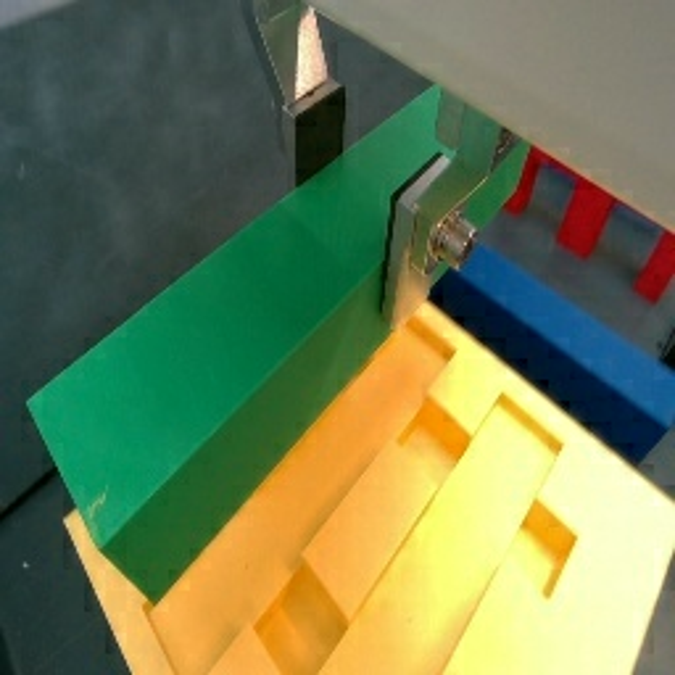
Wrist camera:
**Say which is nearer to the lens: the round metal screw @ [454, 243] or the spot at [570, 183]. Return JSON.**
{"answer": "round metal screw @ [454, 243]"}

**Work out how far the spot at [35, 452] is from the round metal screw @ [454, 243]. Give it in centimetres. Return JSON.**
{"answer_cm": 29.9}

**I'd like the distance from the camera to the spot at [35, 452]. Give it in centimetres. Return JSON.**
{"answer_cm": 27.7}

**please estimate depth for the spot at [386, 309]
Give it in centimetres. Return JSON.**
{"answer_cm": 12.9}

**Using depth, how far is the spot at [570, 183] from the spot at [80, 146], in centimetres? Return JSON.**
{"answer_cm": 46.9}

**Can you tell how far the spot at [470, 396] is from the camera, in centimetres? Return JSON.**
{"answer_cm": 24.7}

